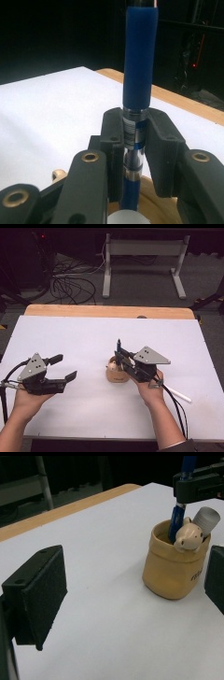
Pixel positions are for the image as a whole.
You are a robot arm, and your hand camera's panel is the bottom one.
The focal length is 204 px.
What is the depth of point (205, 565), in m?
0.323
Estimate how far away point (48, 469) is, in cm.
217.6
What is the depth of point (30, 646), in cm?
21.7
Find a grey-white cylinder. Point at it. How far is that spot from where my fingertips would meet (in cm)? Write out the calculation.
Where the fingertips would meet: at (139, 571), depth ≈ 11.2 cm
Grey-white cylinder: at (207, 519), depth ≈ 22.3 cm
Ahead = object depth - fingertip depth = 22.3 - 11.2 = 11.1 cm
Right of the fingertips ≈ 8.5 cm
Down from the fingertips ≈ -5.7 cm
Distance = √(ahead² + right² + down²) = √(11.1² + 8.5² + (-5.7)²) = 15.1 cm
